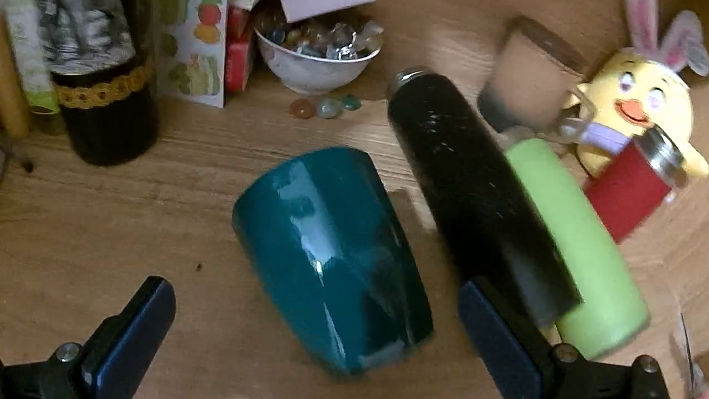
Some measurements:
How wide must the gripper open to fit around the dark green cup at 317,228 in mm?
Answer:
62 mm
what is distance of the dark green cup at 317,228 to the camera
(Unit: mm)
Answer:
126 mm
